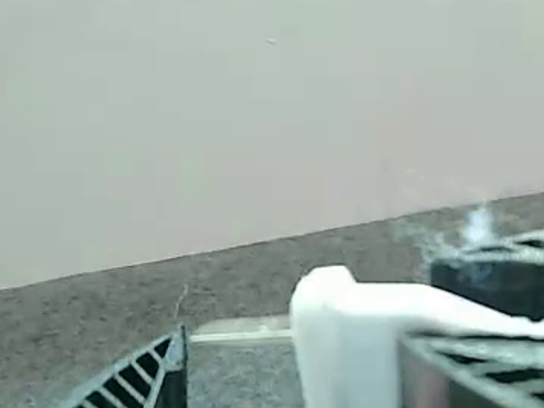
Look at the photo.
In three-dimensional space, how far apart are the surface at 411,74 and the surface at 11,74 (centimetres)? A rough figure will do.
36 centimetres

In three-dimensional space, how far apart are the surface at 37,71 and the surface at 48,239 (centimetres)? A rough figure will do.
13 centimetres

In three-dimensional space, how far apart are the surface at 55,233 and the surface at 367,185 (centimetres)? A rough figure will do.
30 centimetres

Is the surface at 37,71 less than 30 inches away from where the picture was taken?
yep

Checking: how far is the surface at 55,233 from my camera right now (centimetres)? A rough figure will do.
54 centimetres

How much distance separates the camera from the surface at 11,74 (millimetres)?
484 millimetres

